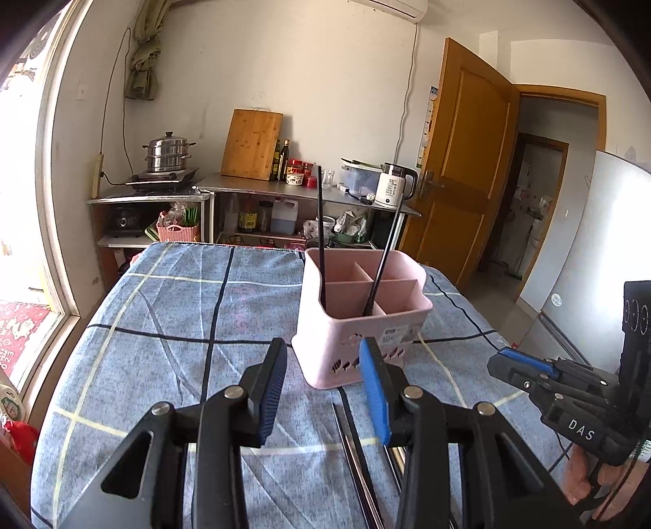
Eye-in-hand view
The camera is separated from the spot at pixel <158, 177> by 952 mm.
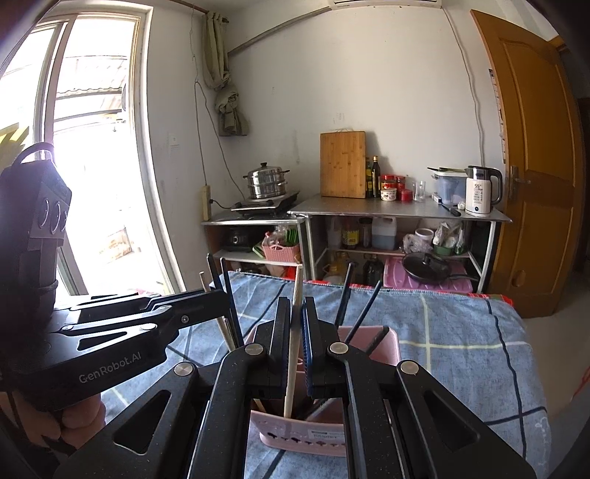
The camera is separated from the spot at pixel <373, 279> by 1458 mm.
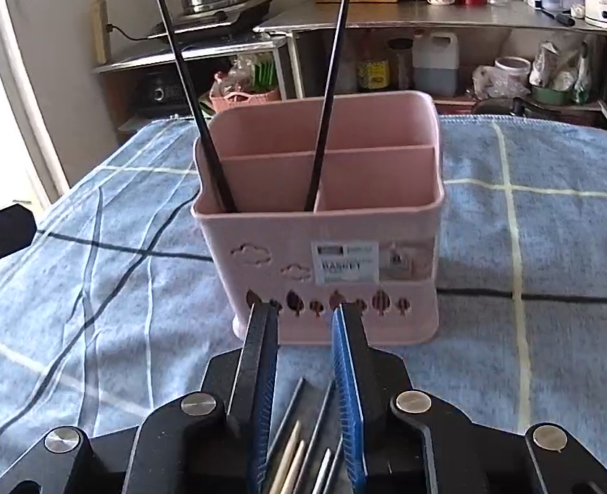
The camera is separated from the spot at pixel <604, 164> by 410 mm.
